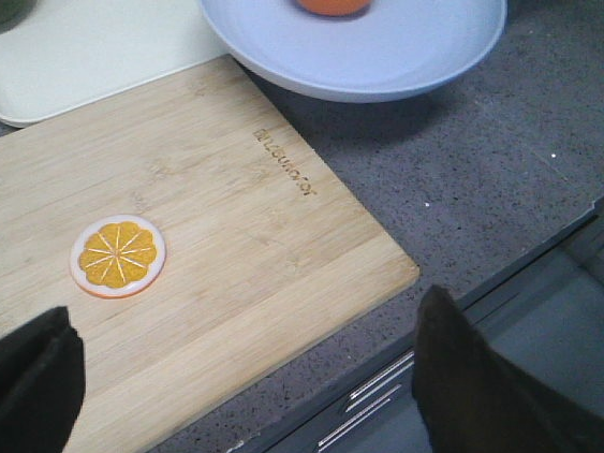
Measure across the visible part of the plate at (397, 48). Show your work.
Actual span ≈ 17.8 cm
Opposite edges: (230, 50), (489, 50)
Apparent span = 489 − 230 = 259 px
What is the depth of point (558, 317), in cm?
114.5
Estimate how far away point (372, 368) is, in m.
0.34
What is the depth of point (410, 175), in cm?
38.6
